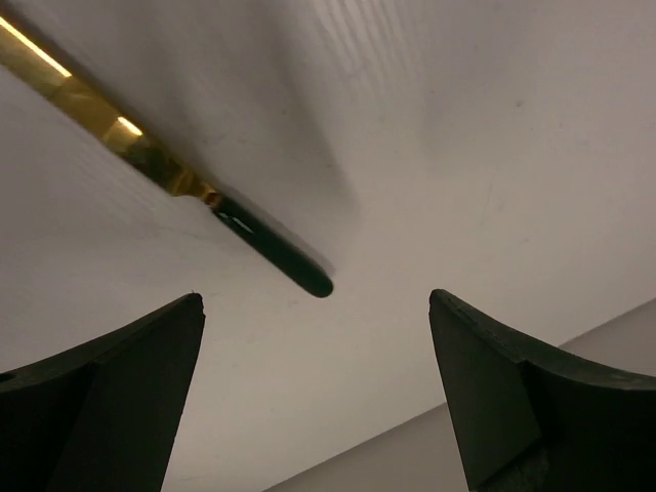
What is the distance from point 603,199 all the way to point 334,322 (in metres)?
0.179

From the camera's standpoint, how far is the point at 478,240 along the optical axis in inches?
9.15

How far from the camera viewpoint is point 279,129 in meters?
0.153

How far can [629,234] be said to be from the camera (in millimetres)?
279

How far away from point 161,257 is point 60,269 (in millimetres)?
40

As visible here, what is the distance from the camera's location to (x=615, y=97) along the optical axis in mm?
190

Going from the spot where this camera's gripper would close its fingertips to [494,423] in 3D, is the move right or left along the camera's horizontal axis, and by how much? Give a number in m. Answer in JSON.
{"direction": "right", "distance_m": 0.043}

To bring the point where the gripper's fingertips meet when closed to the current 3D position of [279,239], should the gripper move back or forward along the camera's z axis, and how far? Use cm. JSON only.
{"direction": "forward", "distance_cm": 3.6}

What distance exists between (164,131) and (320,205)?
7.1 cm

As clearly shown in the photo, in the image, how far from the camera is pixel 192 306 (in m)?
0.137

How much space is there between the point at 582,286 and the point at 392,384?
16.8 cm

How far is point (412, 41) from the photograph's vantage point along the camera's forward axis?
5.69 inches

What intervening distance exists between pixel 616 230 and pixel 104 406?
30.7 centimetres

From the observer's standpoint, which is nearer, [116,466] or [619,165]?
[116,466]

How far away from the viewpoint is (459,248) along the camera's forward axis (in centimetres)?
23.3

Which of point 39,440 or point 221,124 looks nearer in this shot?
point 39,440

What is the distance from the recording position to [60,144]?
0.135 meters

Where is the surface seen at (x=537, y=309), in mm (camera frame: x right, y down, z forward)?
(162, 47, 314)

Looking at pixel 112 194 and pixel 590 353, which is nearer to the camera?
pixel 112 194

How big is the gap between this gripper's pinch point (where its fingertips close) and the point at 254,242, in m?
0.047

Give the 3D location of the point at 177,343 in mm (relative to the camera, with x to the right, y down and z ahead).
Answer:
(-47, 29, 123)

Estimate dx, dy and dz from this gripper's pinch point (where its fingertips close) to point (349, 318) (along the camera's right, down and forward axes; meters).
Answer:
(0.017, 0.023, 0.098)

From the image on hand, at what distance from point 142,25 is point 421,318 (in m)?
0.224

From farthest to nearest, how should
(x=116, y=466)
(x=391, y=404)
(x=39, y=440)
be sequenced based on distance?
(x=391, y=404)
(x=116, y=466)
(x=39, y=440)

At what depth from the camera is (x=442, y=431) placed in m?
0.397

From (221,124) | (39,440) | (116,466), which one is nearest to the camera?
(39,440)

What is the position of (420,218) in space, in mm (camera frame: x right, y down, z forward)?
(46, -15, 207)
